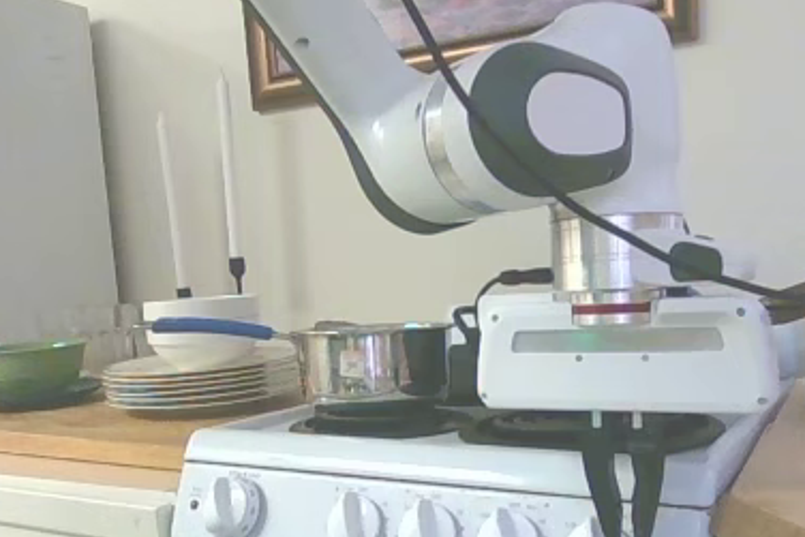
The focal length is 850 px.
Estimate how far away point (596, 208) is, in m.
0.515
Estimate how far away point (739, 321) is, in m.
0.502
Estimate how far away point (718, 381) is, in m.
0.515
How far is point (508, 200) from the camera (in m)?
0.475
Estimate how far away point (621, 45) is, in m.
0.501
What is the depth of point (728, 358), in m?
0.511
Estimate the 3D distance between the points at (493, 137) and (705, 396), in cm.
20.5
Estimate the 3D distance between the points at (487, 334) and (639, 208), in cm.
13.8
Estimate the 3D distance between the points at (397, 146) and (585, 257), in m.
0.134
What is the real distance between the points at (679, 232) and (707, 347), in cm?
7.4
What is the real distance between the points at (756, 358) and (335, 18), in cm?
32.4
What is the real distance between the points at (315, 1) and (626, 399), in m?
0.308
